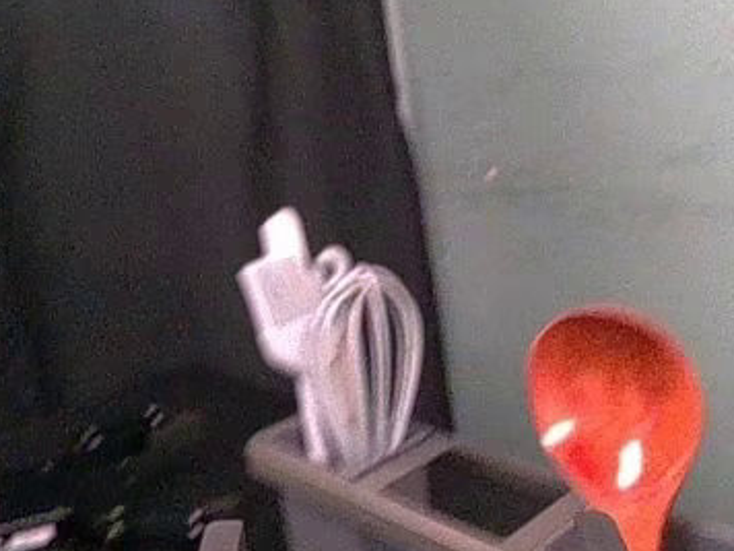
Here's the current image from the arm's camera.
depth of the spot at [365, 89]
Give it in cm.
About 97.4 centimeters from the camera.

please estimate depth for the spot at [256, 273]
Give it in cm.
Roughly 35.7 centimeters.

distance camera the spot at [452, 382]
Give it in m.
Estimated at 1.098 meters.

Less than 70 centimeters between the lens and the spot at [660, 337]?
yes

